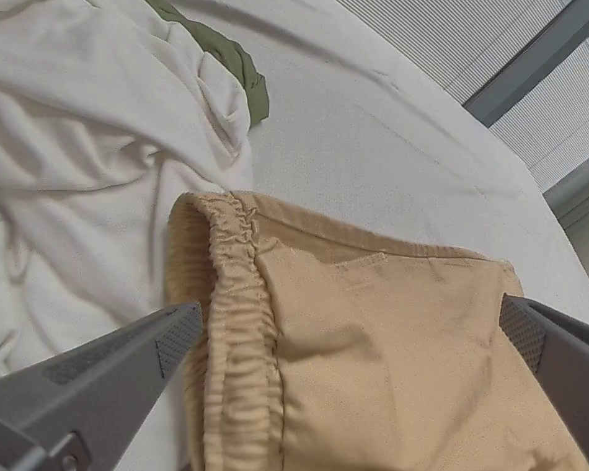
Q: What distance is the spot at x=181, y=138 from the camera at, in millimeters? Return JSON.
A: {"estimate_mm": 161}
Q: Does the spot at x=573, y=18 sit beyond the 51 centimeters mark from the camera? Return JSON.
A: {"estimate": true}
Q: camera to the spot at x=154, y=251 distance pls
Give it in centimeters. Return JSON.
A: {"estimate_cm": 13.8}
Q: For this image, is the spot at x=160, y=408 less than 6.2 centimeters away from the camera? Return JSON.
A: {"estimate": false}
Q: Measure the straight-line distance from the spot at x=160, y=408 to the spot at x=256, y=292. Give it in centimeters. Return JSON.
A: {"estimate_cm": 6.6}
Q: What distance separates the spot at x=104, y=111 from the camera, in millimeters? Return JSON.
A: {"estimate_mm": 131}
